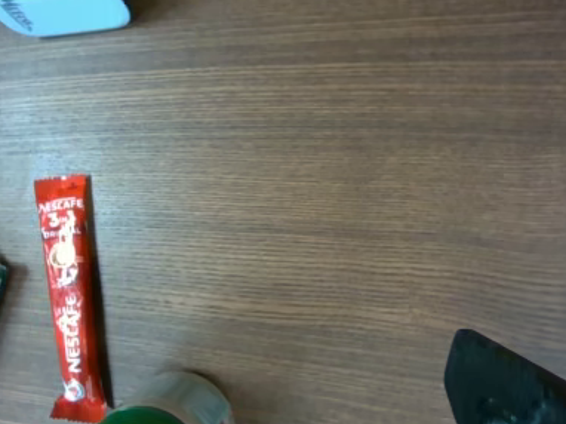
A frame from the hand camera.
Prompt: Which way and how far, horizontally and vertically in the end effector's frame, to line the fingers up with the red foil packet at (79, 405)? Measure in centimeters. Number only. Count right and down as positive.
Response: -8.5, 18.2

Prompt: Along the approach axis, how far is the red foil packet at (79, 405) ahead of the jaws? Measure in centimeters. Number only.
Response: 13.8

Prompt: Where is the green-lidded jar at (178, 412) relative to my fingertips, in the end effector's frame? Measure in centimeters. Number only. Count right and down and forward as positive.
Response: -1.8, 12.9, 9.1

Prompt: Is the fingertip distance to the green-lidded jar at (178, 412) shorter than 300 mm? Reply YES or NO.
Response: YES.

